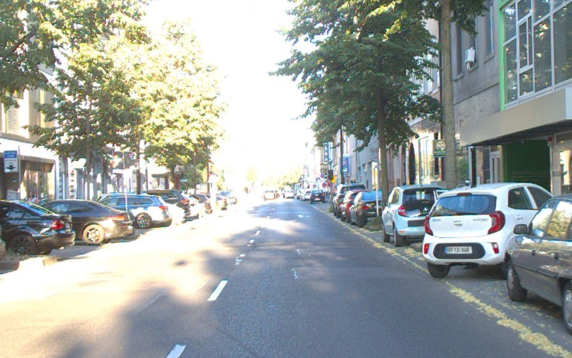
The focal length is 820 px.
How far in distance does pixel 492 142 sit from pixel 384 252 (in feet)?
23.0

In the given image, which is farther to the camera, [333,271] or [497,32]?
[497,32]

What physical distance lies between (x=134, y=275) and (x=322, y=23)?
17354 millimetres

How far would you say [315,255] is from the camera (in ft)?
63.4

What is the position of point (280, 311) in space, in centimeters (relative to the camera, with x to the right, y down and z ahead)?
(-7, 161, 1046)

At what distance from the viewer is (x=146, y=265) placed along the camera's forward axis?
1810cm

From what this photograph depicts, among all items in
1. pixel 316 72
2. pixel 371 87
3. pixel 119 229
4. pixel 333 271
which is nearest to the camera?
pixel 333 271

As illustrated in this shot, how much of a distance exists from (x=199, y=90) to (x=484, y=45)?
24259 mm

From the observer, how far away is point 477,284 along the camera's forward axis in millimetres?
12762

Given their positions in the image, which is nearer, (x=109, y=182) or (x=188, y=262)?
(x=188, y=262)

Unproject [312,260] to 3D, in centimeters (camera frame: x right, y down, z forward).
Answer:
(58, 171, 1800)

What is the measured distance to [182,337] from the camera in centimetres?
863

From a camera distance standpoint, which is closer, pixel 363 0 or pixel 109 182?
pixel 363 0

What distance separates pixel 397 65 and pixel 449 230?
53.5 feet

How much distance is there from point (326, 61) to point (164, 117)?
37.0ft

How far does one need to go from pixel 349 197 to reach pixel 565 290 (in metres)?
30.0

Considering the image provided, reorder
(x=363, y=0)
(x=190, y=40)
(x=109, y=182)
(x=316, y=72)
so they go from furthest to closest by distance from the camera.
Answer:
(x=109, y=182)
(x=190, y=40)
(x=316, y=72)
(x=363, y=0)

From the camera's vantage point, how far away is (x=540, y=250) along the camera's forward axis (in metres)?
9.63

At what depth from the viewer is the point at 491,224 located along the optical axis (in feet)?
43.3

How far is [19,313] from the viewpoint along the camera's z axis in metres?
11.0

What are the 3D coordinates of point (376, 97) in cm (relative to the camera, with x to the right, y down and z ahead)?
(361, -310, 3267)

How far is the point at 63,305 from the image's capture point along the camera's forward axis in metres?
11.7

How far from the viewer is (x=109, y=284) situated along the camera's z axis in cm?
1443
